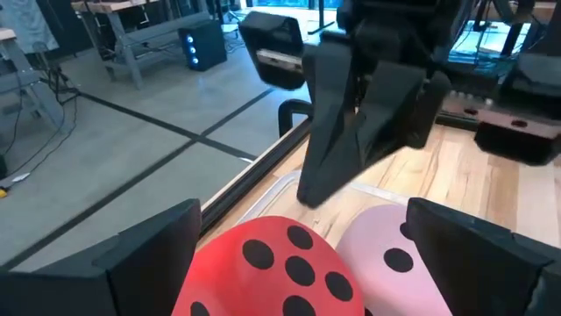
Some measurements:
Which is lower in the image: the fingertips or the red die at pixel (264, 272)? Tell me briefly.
The red die at pixel (264, 272) is lower in the image.
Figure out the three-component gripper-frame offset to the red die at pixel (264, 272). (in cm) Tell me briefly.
Approximately 1.8cm left, 3.8cm down and 0.9cm forward.
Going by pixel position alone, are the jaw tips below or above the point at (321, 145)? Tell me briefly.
In the picture, the jaw tips are below the point at (321, 145).
